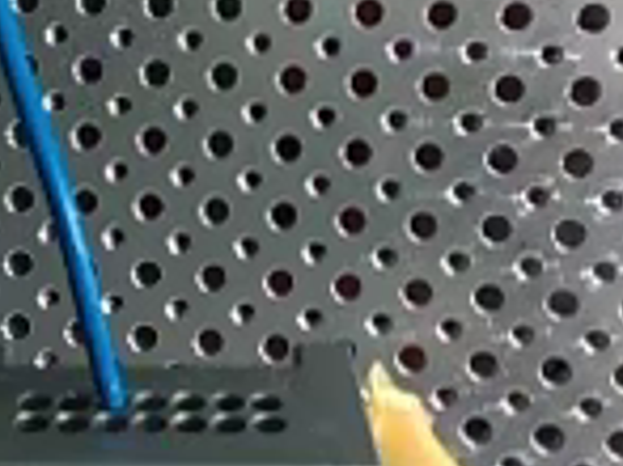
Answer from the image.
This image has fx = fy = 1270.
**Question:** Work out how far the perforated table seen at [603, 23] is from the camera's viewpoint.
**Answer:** 0.370 m

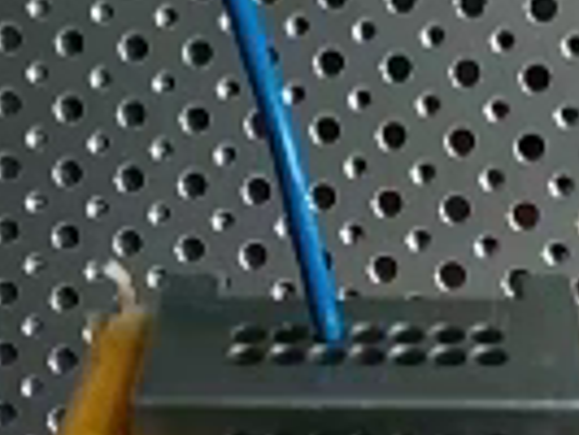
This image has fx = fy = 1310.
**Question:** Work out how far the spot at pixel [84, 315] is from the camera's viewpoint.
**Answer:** 0.415 m

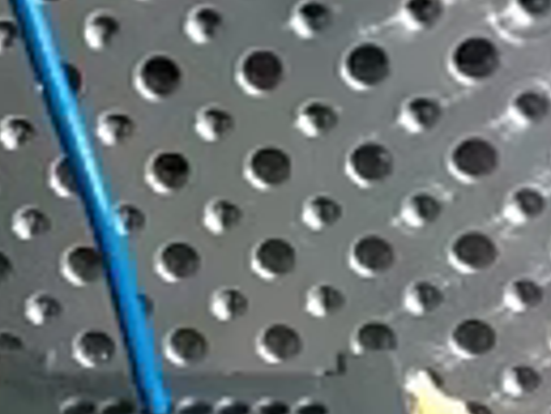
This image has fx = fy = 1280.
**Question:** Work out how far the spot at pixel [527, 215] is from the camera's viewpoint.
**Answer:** 0.262 m

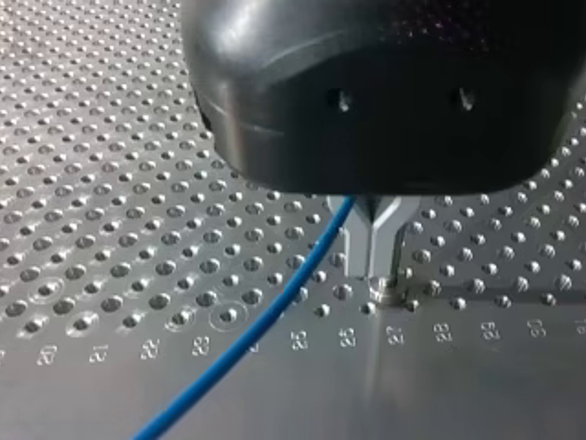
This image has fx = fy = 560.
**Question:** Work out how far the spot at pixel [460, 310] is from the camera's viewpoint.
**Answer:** 0.237 m

